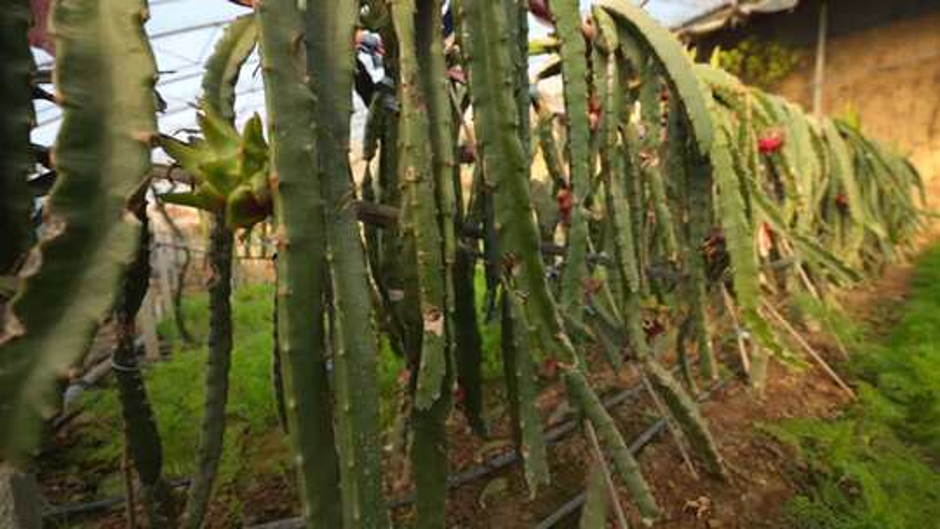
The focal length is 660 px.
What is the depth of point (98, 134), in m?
0.82
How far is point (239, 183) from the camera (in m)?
0.96
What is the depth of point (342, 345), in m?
0.94
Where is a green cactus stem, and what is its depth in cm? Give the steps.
Position in the image: (523, 392)
Opposite edges: (507, 284), (535, 495)
Size in the image = √((535 − 507)² + (495 − 284)²) = 213 px
Actual size ≈ 38.0 cm
Distance = focal length × actual size ÷ size in the image = 660 × 38.0 ÷ 213 = 117.7 cm
